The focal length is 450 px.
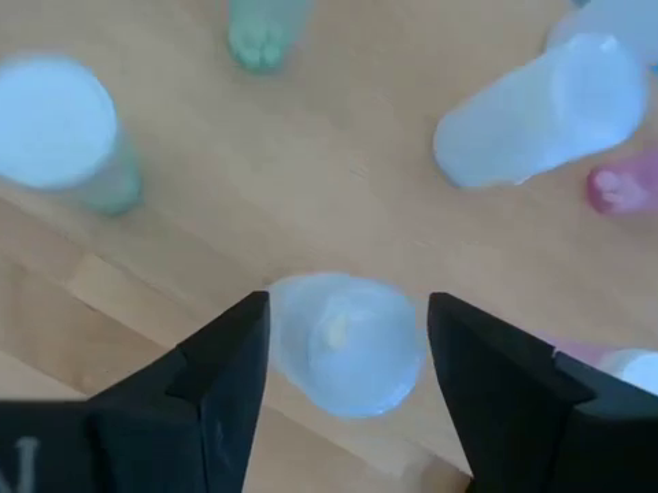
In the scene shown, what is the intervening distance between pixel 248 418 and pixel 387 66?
13.7 cm

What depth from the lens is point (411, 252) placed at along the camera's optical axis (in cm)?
16.8

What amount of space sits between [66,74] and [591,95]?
5.05 inches

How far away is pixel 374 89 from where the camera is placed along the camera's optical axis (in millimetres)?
168

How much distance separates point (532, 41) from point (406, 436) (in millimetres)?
168

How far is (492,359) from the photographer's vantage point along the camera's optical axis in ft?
0.258

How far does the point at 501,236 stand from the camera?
0.180 m

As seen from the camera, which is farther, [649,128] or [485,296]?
[649,128]

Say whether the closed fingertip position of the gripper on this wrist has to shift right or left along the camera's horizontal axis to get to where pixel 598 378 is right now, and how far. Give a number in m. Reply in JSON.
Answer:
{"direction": "right", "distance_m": 0.037}

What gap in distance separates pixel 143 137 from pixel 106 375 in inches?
7.30

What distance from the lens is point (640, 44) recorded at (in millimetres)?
162

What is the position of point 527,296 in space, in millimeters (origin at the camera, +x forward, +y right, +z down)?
(182, 79, 20)

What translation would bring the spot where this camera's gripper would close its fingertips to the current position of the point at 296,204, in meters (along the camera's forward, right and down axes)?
(0.047, -0.016, -0.032)

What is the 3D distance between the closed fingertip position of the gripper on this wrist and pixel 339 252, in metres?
0.053

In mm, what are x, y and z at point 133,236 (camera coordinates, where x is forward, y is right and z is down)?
(141, -64, -3)

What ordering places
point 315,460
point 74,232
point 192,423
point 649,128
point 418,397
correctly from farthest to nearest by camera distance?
1. point 315,460
2. point 649,128
3. point 418,397
4. point 74,232
5. point 192,423

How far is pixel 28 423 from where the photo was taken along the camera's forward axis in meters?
0.032

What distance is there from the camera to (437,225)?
17.2cm

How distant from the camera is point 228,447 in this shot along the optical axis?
7.6 cm

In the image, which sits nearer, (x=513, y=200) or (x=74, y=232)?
(x=74, y=232)

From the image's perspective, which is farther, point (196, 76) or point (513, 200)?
point (513, 200)

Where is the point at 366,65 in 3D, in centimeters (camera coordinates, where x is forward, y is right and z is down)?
(16.8, 1.4, -6.9)

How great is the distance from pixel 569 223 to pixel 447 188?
58 millimetres

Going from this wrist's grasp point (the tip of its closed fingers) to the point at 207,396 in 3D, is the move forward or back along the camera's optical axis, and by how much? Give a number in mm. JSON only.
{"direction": "back", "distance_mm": 47}

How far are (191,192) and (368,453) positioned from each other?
24.3cm

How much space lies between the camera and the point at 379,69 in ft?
0.555

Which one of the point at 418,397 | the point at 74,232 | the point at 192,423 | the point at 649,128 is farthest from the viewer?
the point at 649,128
